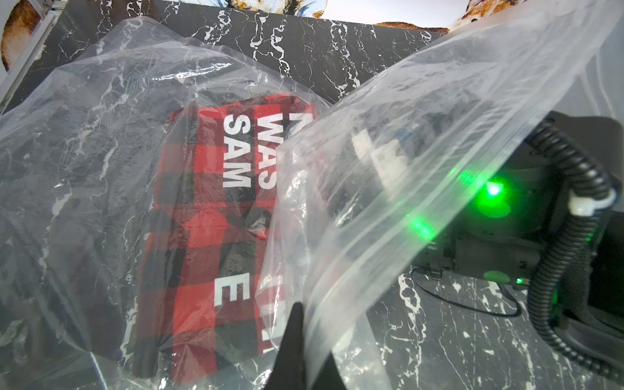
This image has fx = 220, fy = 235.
### Depth of the red-and-black plaid shirt at (199,236) from the viewer? (Unit: inches)
10.4

### Check whether the point at (156,58) lies at a greater depth than the point at (110,359). Reply YES or NO.
YES

### What's the camera's distance to the point at (88,330)? (Unit: inches)
8.6

### If I'm looking through this camera, how far away is the point at (168,90)? (Unit: inches)
13.5

### At what distance from the camera does the point at (154,351) appear? (Unit: inches)
8.6

